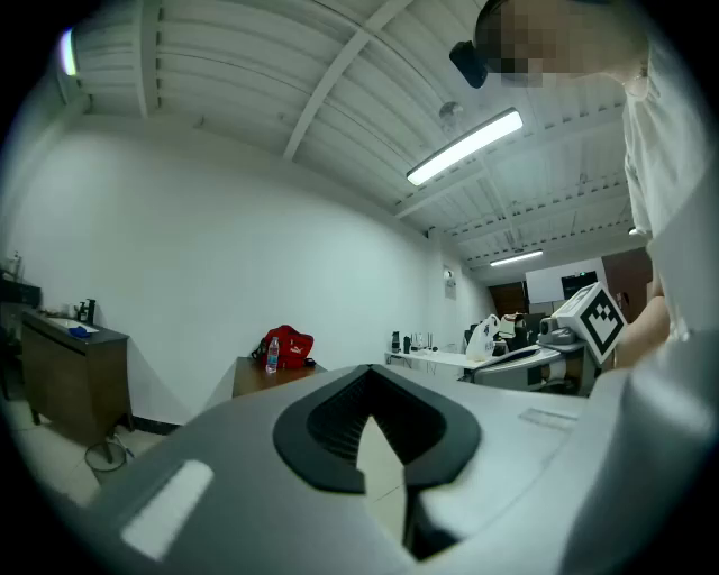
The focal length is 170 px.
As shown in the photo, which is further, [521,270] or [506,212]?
[521,270]

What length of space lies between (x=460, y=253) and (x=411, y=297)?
262.1 centimetres

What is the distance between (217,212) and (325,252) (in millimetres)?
1044

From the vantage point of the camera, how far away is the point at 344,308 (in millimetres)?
1719

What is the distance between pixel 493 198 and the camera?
6.856 ft

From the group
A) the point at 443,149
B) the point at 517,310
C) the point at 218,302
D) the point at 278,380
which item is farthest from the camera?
the point at 517,310

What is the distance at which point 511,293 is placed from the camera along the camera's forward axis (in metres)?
4.53

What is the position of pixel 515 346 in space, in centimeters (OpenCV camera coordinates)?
(218.9, 87.7, 189.7)

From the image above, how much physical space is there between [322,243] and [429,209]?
1938mm

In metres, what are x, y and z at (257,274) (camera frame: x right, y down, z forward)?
(-0.862, -0.094, 1.253)

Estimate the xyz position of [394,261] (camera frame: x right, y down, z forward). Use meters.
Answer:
(0.438, -0.351, 2.340)

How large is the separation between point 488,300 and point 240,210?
6.72 metres

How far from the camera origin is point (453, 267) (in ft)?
10.30

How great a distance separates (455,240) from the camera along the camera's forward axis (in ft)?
10.80

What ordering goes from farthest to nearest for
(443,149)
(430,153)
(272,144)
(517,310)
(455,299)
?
(517,310), (455,299), (430,153), (272,144), (443,149)

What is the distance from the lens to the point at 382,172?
1.93 metres

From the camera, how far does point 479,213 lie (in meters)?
2.52

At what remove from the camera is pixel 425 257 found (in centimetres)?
291.4

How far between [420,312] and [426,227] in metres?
1.68

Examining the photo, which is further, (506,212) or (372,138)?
(506,212)

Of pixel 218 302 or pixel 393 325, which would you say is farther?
pixel 393 325

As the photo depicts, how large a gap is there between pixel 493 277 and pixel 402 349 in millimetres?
4442

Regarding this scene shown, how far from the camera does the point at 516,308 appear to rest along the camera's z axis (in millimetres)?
4408
